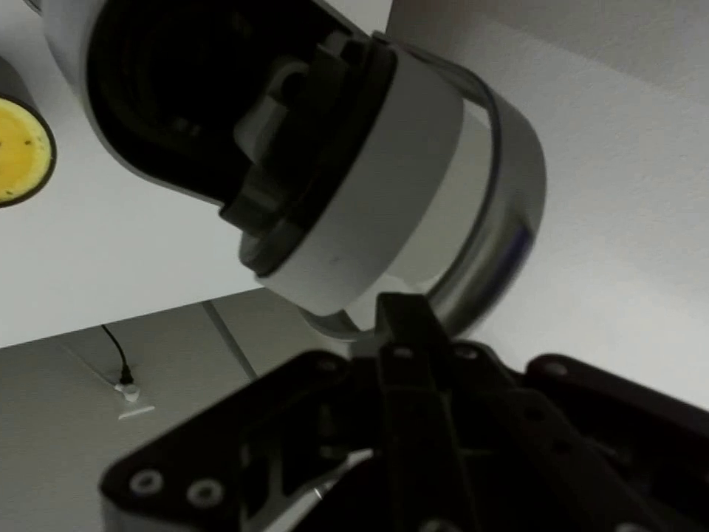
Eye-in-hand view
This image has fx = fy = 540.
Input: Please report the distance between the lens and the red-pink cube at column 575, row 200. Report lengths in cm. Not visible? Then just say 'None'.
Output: None
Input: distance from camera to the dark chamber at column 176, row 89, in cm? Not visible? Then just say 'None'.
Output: Somewhere near 21.0 centimetres.
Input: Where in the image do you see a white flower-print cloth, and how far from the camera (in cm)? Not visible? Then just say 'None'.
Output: None
